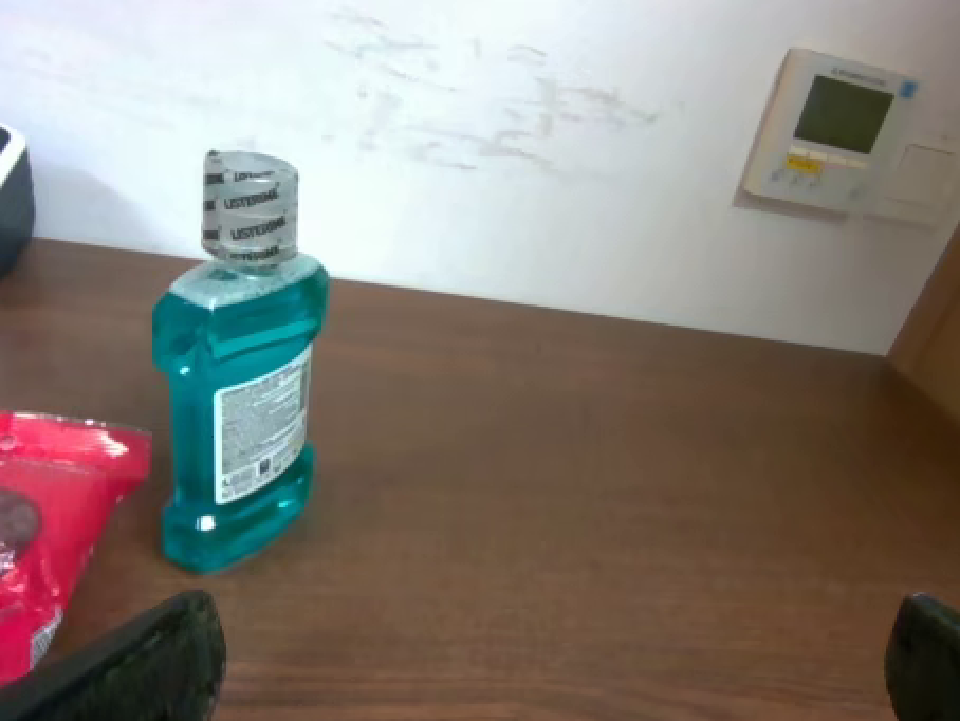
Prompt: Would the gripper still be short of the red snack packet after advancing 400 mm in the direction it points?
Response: no

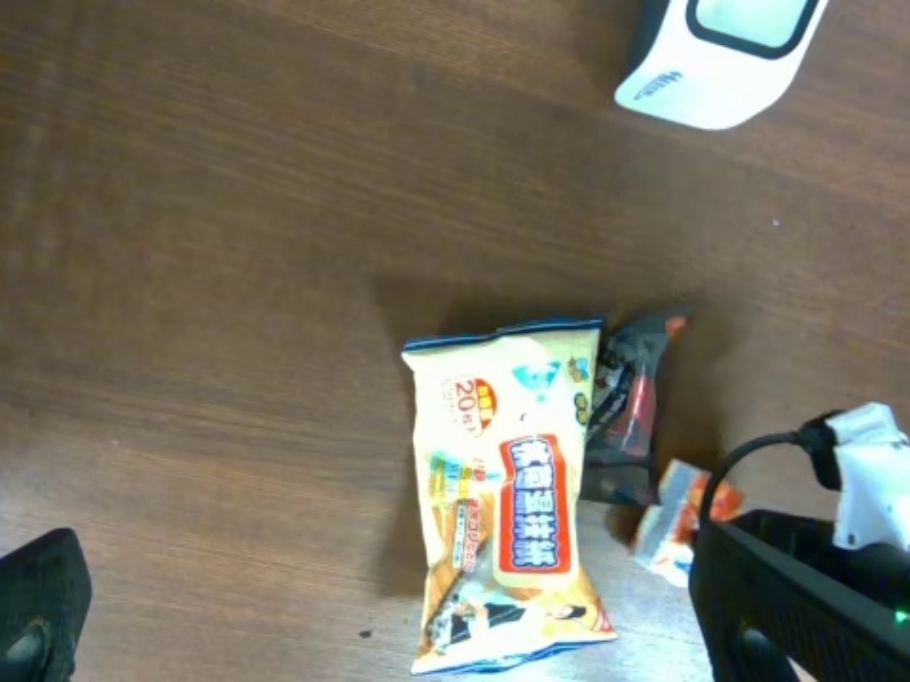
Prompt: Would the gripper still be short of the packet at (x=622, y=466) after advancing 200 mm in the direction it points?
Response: yes

